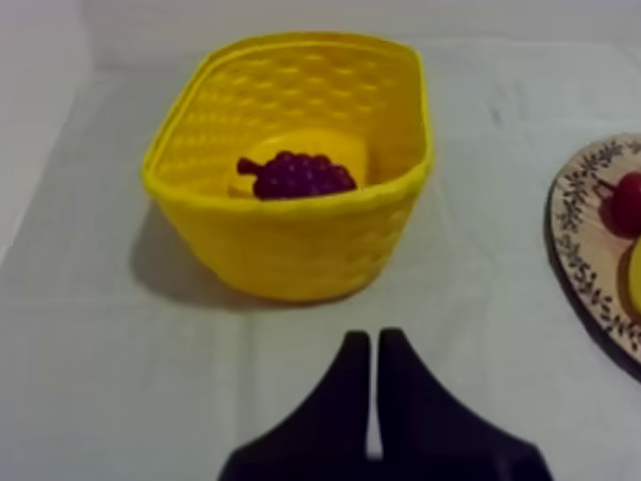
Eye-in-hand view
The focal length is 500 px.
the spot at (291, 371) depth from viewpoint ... 32.9 centimetres
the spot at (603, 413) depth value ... 27.9 centimetres
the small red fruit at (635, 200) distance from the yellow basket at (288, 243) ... 28.9 centimetres
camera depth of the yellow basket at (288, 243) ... 29.9 centimetres
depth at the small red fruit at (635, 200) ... 35.3 centimetres
